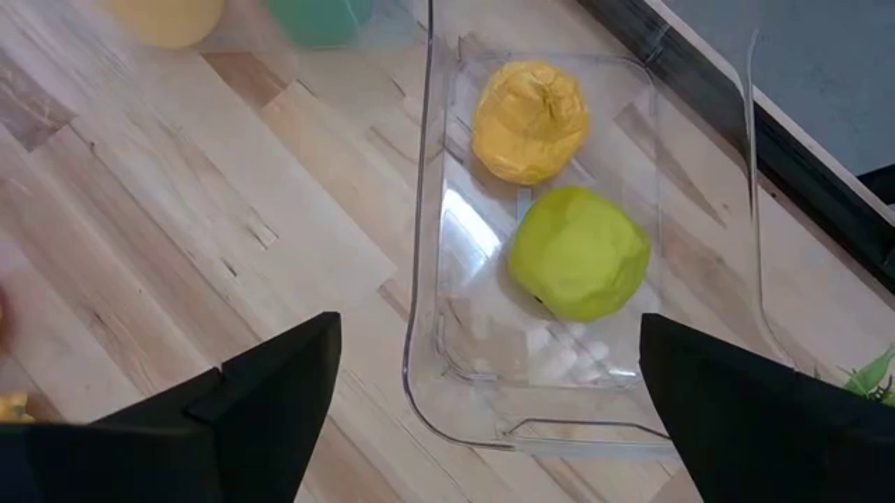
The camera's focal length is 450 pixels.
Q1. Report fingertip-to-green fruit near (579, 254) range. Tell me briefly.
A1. Estimated at 13.8 cm.

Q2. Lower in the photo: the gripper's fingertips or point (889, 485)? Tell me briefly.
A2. Point (889, 485) is lower in the photo.

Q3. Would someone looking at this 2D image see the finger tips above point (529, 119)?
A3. No.

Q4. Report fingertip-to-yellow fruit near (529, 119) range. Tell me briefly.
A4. Estimated at 17.5 cm.

